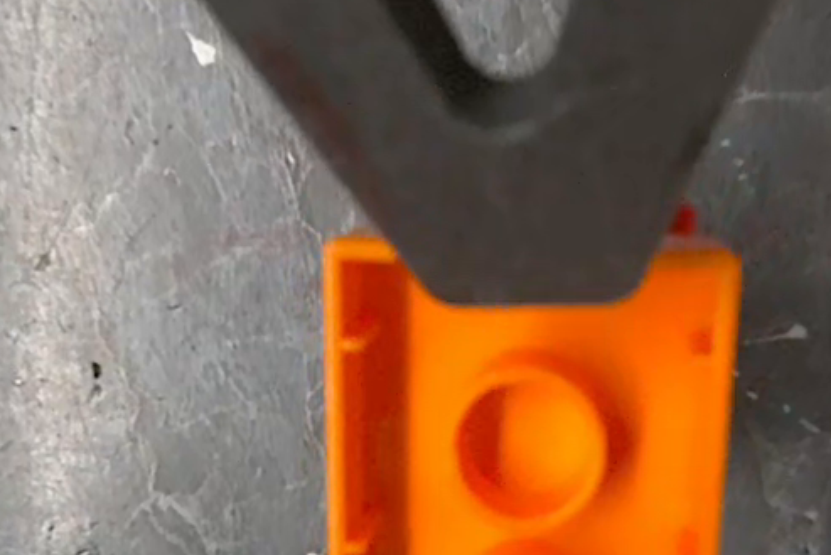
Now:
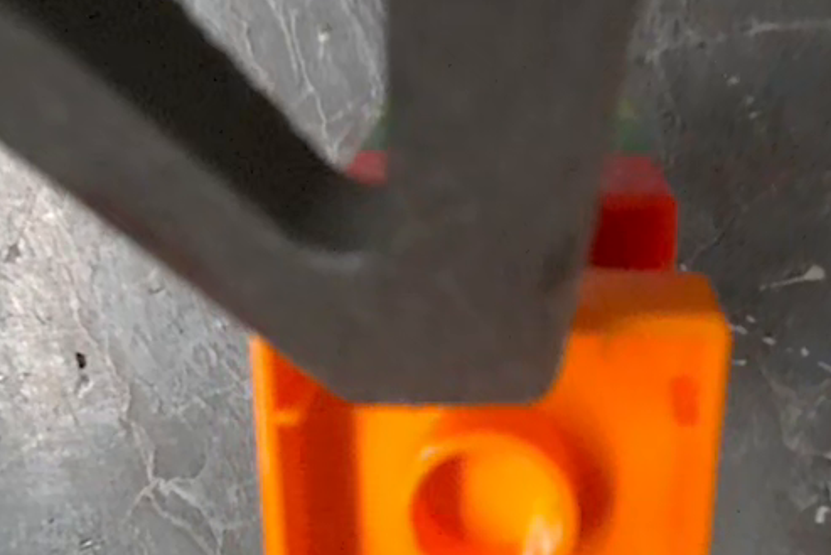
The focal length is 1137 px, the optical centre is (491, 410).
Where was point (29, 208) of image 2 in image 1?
[64, 220]
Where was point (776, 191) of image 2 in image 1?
[762, 249]
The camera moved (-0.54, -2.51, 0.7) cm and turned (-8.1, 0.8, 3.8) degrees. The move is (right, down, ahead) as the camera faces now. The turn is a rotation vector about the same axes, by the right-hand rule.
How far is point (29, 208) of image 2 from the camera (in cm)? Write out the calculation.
Same point in image 1: (64, 220)
Lens distortion: small, but non-square pixels can throw off triangulation
Estimated depth ~ 20.3 cm
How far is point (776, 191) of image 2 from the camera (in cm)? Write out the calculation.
Same point in image 1: (762, 249)
Lens distortion: small, but non-square pixels can throw off triangulation
Estimated depth ~ 19.9 cm
